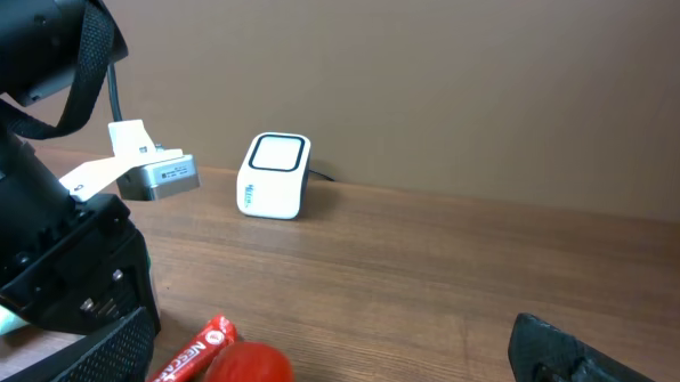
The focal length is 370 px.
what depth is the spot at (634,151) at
Estimated at 55.6 centimetres.
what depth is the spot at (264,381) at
Estimated at 21.9 centimetres.
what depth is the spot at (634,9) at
Estimated at 48.6 centimetres.
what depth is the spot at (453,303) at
Estimated at 38.0 centimetres.
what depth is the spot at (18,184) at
Estimated at 17.3 centimetres.
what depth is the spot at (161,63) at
Estimated at 61.5 centimetres.
